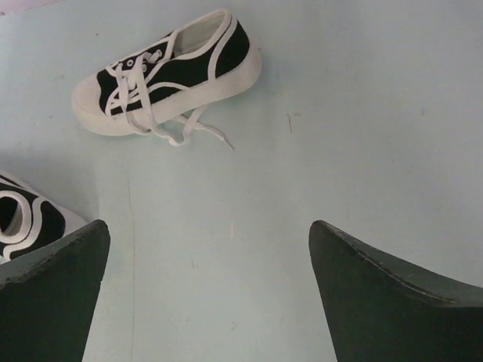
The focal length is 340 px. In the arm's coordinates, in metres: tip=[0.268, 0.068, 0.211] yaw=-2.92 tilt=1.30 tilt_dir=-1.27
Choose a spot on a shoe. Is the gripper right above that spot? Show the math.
Shoe: pixel (198, 66)
Going straight down, the gripper lands at: (264, 285)
Gap right in the image ≈ -0.050 m
Gap up in the image ≈ 0.229 m
Image right, in the arm's axes = (cos(yaw), sin(yaw)) = (cos(-2.92), sin(-2.92)) = (-0.976, -0.220)
Image up, in the arm's axes = (-sin(yaw), cos(yaw)) = (0.220, -0.976)
Move = gap right · image right + gap up · image up = -0.050 · (-0.976, -0.220) + 0.229 · (0.220, -0.976) = (0.099, -0.213) m
Goal = tip + move = (0.268, 0.068) + (0.099, -0.213) = (0.367, -0.145) m
Length of the move = √(0.099² + (-0.213)²) = 0.235 m
Lined up (within 0.02 m)? 0.235 ≥ 0.02, so no
